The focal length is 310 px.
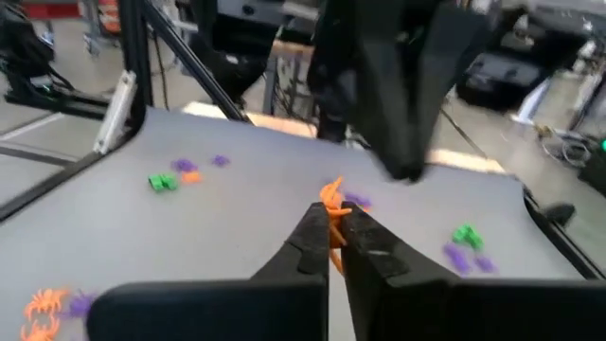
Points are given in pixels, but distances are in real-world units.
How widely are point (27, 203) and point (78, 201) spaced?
0.170ft

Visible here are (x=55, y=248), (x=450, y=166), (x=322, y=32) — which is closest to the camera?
(x=322, y=32)

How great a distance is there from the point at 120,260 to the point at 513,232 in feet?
1.767

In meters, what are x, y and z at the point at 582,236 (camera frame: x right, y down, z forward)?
(1.911, 0.465, 2.069)

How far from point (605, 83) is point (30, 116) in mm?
4734

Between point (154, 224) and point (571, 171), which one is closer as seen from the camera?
point (154, 224)

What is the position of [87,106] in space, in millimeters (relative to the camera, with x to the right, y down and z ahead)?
(-422, -121, 600)

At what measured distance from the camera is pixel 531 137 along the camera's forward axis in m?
3.776

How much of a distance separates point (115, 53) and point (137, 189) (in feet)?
13.265

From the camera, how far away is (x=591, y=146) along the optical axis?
3.129m

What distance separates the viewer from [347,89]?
0.490 feet

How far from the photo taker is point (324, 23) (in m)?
0.137

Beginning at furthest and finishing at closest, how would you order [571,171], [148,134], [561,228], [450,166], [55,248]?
[571,171] → [450,166] → [148,134] → [561,228] → [55,248]

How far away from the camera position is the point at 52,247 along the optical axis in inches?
12.68

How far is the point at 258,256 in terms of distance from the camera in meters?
0.357

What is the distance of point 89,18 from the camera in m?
3.337

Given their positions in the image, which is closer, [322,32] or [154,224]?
[322,32]

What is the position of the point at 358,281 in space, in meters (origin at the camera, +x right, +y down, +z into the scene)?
(0.015, 0.029, 0.078)

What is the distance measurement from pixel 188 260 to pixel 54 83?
54.4 centimetres

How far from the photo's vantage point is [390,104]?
117mm

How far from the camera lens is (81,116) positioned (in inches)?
23.35

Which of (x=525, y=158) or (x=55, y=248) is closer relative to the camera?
(x=55, y=248)

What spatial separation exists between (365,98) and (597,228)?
9.711ft
